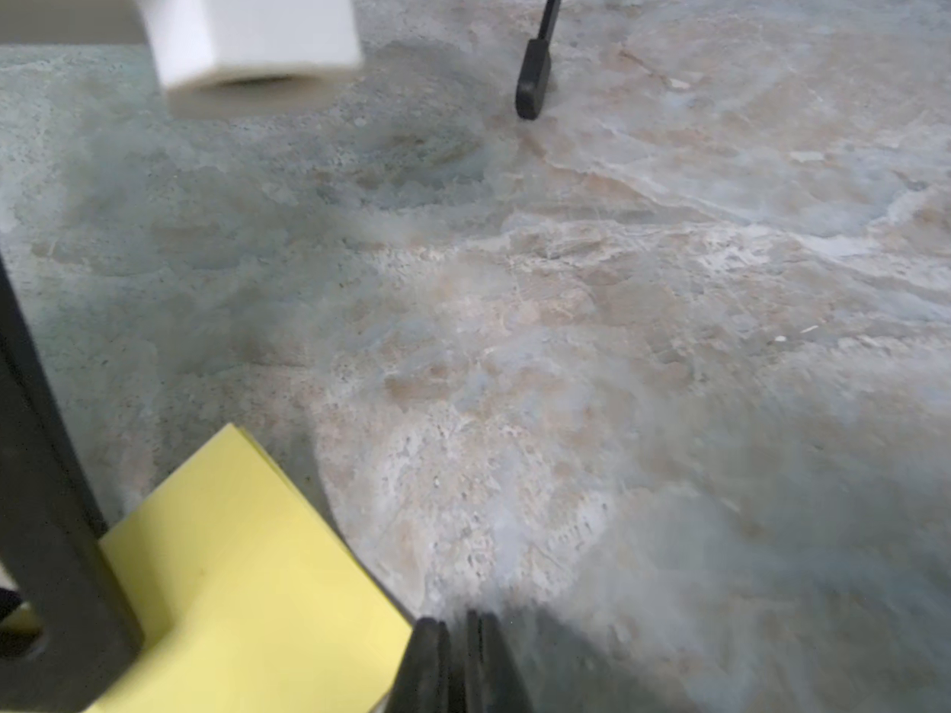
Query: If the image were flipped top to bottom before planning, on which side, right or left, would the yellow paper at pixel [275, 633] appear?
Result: left
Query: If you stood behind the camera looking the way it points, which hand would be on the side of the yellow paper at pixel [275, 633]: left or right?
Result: left
